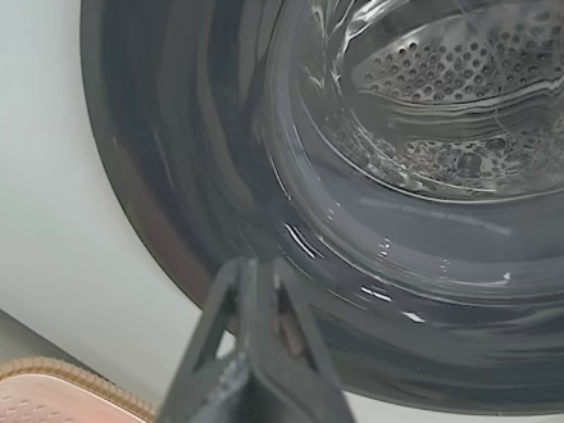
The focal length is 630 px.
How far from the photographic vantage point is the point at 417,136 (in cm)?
43.4

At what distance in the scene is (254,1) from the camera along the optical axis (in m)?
0.343

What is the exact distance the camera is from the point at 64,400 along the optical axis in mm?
443

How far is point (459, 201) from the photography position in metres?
0.462

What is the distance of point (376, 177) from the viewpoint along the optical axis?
1.458 ft

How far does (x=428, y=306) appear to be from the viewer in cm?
46.8

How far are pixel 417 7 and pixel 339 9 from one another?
4.7 cm

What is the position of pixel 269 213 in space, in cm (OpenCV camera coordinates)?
(-0.8, 0.2, 43.0)

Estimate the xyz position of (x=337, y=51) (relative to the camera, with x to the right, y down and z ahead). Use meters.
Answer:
(0.034, -0.095, 0.386)

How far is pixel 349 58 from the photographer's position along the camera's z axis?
1.282ft

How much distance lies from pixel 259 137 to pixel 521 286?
22.1 cm

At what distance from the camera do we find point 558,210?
45.9 cm

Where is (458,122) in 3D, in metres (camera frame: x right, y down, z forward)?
(0.118, -0.058, 0.429)

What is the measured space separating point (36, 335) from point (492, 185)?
42.2 centimetres

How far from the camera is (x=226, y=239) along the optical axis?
0.433 meters
